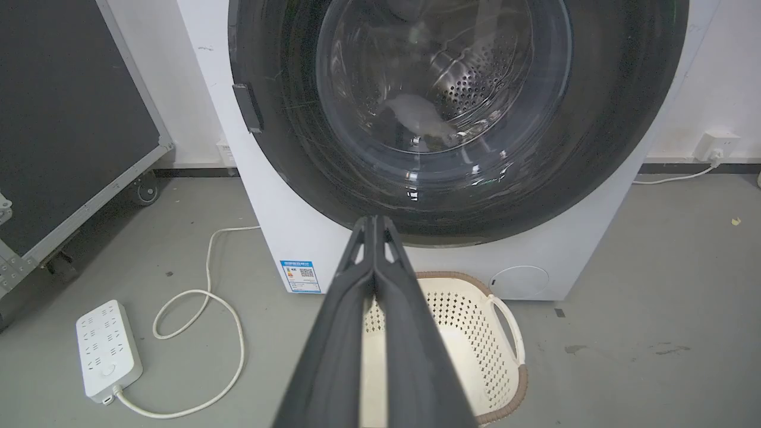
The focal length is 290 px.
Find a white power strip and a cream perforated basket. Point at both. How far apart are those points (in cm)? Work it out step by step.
White power strip: at (112, 367), depth ≈ 56.3 cm
Cream perforated basket: at (490, 364), depth ≈ 49.5 cm
Gap across the image ≈ 74.2 cm
Depth gap = 56.3 − 49.5 = 6.8 cm
Distance = √(gap across the image² + depth gap²) = √(74.2² + 6.8²) = 74.5 cm
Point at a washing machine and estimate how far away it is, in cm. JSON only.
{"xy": [455, 116], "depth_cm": 43.5}
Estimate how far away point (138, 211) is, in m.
1.053
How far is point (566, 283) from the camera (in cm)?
57.9
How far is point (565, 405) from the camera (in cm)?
49.2
